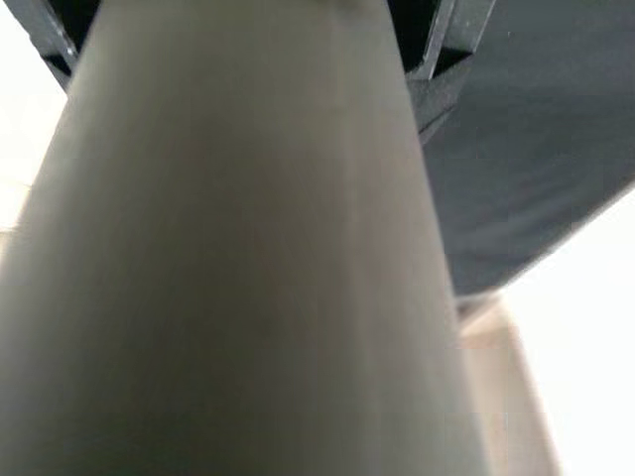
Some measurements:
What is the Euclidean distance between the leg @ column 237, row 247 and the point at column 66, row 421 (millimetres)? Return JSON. {"value_mm": 22}
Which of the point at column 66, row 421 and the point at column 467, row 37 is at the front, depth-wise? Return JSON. {"value": "point at column 66, row 421"}
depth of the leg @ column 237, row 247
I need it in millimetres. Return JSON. {"value_mm": 42}
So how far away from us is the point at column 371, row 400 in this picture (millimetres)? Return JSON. {"value_mm": 38}
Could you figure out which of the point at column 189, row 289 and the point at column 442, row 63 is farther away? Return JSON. {"value": "point at column 442, row 63"}
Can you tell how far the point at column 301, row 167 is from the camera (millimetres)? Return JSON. {"value_mm": 48}
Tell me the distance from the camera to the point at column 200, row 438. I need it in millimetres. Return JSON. {"value_mm": 35}
